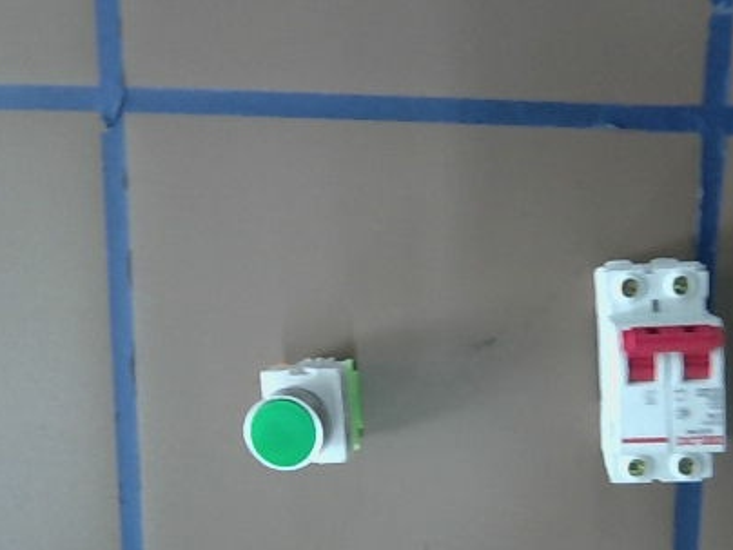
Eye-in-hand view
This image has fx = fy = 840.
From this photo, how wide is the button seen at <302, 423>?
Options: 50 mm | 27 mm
27 mm
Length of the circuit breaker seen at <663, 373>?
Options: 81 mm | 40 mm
81 mm
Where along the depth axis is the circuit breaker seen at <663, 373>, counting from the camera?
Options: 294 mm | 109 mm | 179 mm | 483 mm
294 mm
